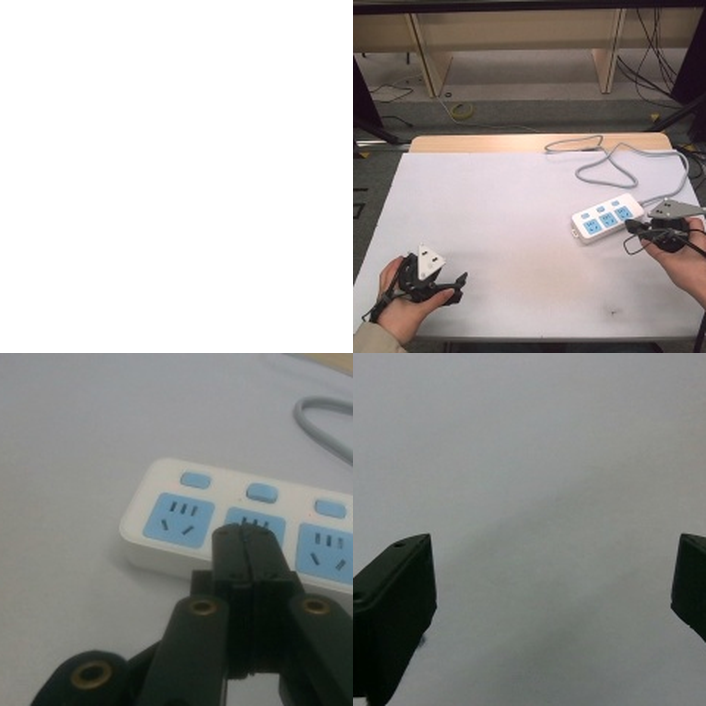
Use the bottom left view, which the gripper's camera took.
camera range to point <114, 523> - 23.3cm
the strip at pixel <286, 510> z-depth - 19.7cm
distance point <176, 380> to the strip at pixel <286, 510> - 20.1cm
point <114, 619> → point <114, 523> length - 6.7cm
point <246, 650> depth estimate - 7.9cm
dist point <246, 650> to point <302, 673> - 1.6cm
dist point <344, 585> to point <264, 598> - 11.1cm
